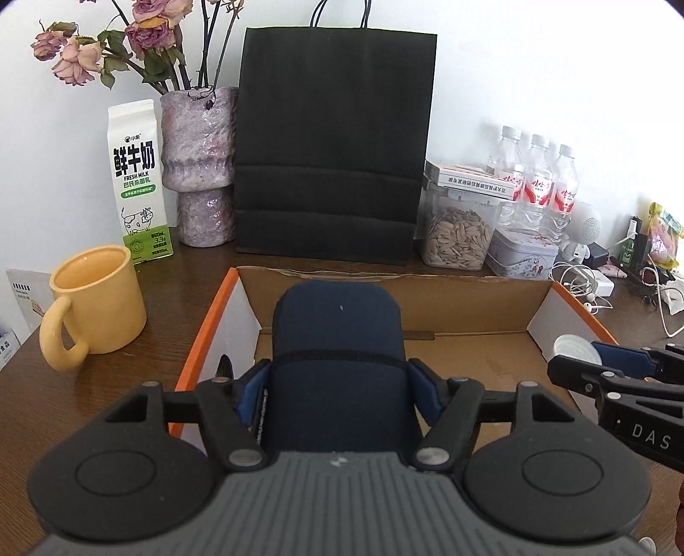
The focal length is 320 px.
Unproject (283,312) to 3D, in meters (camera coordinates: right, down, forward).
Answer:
(-0.025, 0.012, 0.139)

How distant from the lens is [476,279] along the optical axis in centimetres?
28.2

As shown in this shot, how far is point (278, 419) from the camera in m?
0.107

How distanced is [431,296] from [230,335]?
0.180m

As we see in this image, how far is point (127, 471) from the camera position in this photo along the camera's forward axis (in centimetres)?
4.5

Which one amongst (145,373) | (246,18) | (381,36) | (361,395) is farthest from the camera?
(246,18)

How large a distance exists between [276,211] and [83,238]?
533mm

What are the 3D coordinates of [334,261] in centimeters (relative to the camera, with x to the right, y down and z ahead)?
(-0.7, -3.4, 45.3)

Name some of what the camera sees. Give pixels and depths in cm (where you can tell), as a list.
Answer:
- dark navy soft case (338, 342): 12.6 cm
- cap (575, 348)
- yellow mug (96, 299): 22.1 cm
- milk carton (138, 179): 35.2 cm
- black paper bag (334, 146): 38.3 cm
- seed jar (457, 238): 42.8 cm

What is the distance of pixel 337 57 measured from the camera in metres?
0.329

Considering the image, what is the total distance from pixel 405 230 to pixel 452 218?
7.0 cm

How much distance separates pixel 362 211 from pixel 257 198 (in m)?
0.145

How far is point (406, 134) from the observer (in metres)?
0.365

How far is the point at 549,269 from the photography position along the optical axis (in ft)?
1.418

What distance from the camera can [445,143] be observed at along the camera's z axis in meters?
0.471

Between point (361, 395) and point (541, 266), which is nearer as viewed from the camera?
point (361, 395)

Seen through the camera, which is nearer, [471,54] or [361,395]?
[361,395]

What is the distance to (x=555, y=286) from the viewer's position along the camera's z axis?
0.940 feet
